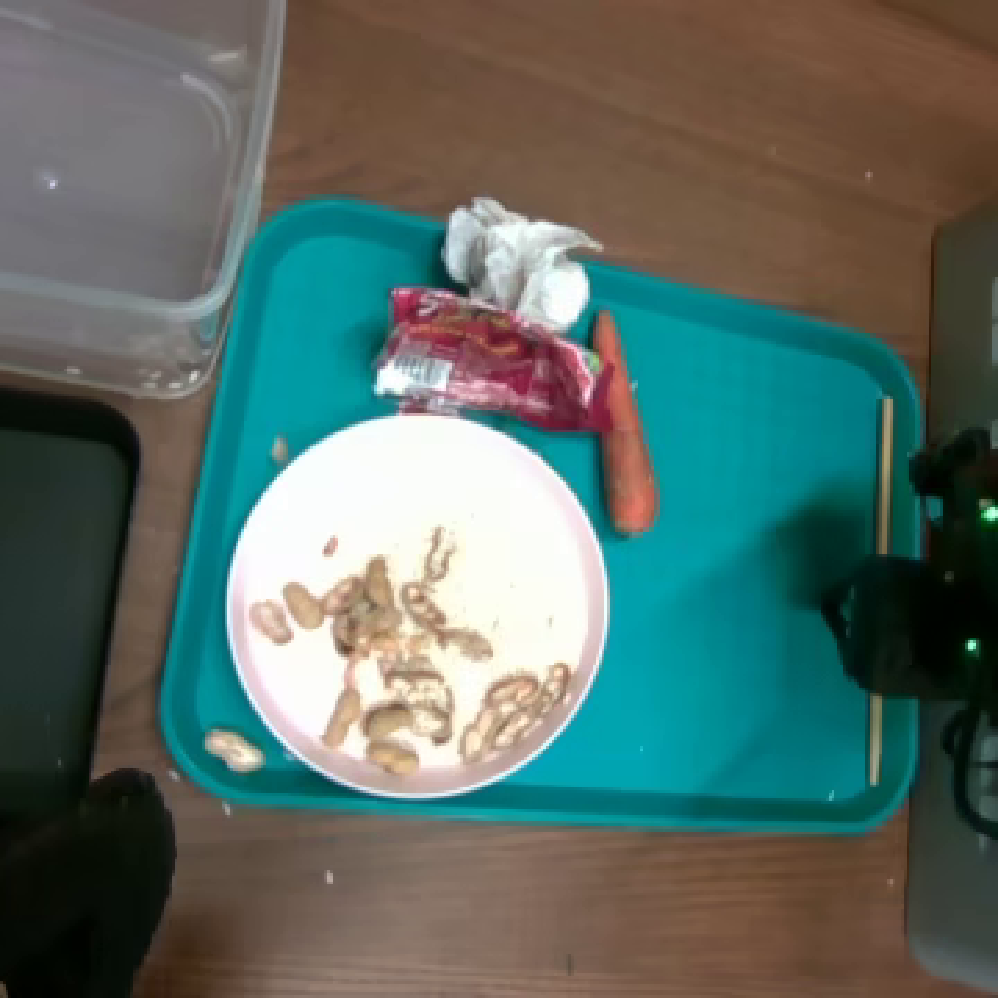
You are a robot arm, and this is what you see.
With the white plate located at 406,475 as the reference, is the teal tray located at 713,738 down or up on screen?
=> down
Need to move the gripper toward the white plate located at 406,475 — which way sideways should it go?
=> left
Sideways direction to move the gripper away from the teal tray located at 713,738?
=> left
